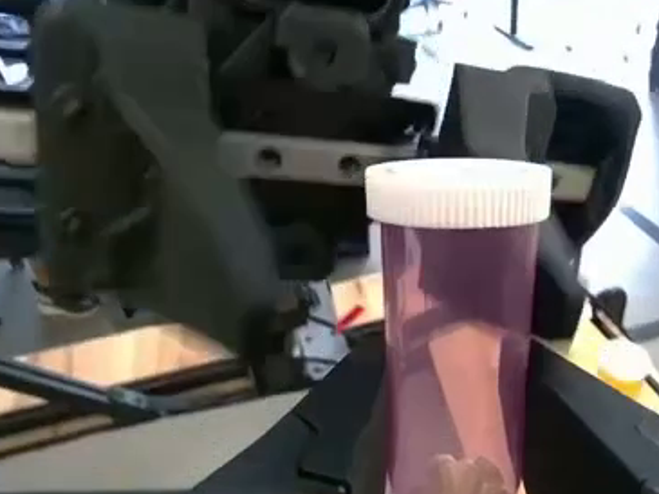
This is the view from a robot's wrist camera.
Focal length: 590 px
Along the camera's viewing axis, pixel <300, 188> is 0.16 m out.
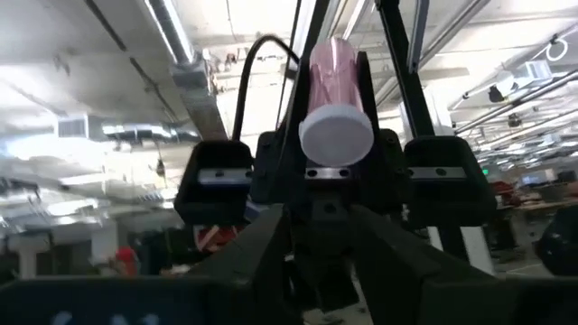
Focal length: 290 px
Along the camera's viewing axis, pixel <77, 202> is 4.26 m out.
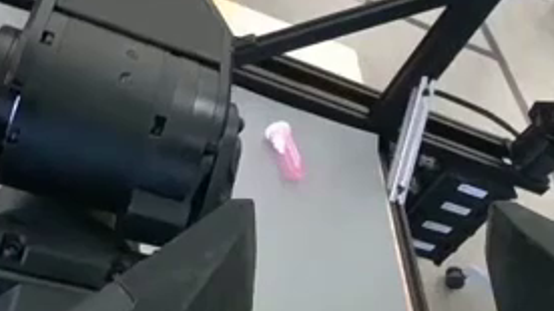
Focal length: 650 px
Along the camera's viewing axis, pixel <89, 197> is 0.20 m out.
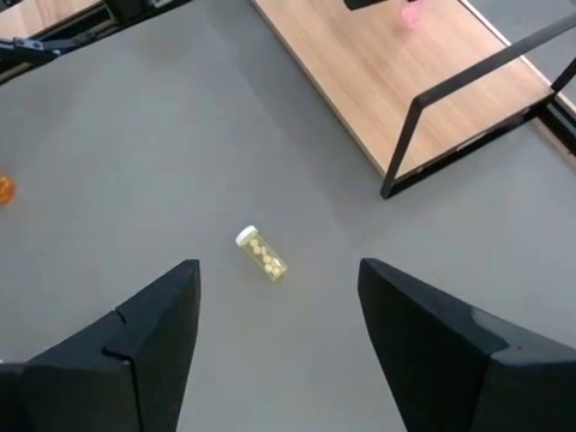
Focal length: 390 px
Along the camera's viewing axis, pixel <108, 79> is 0.54 m out.
